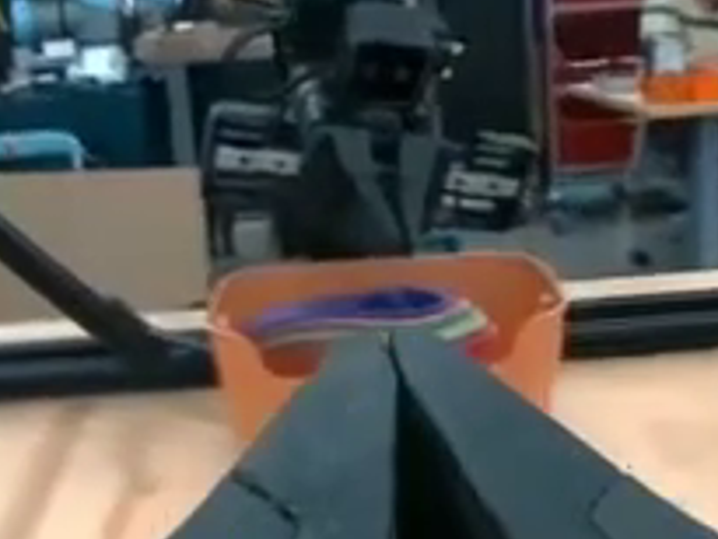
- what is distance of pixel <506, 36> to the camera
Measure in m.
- ~3.569 m
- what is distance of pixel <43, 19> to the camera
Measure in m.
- ~2.577 m
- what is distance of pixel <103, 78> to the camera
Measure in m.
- ~2.598 m
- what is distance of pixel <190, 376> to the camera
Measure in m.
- ~0.750 m
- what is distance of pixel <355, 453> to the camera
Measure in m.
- ~0.079 m
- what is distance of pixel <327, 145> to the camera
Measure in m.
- ~0.593 m
